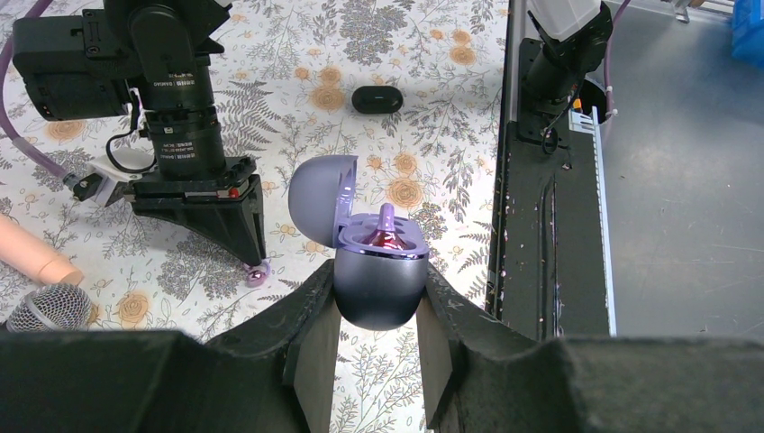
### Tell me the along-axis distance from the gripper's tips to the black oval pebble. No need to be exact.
36 centimetres

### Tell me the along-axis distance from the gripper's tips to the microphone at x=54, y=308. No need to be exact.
7 centimetres

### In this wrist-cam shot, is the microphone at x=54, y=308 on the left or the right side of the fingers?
left

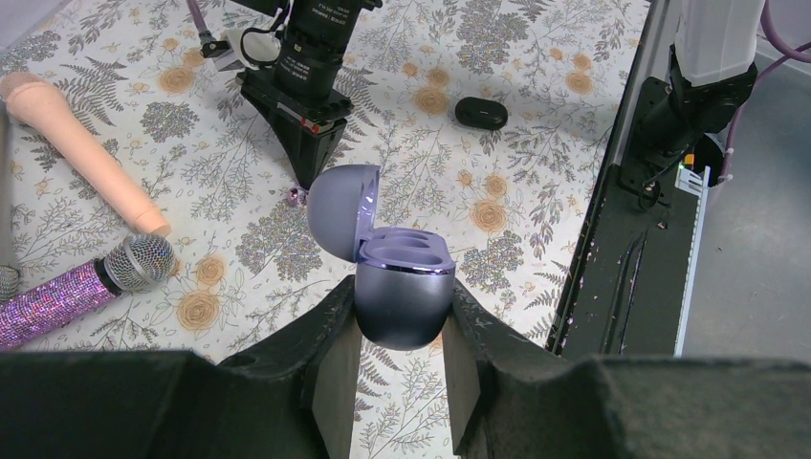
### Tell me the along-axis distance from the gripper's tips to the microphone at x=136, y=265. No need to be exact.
13 centimetres

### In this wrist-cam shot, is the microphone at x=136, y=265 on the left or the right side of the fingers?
left

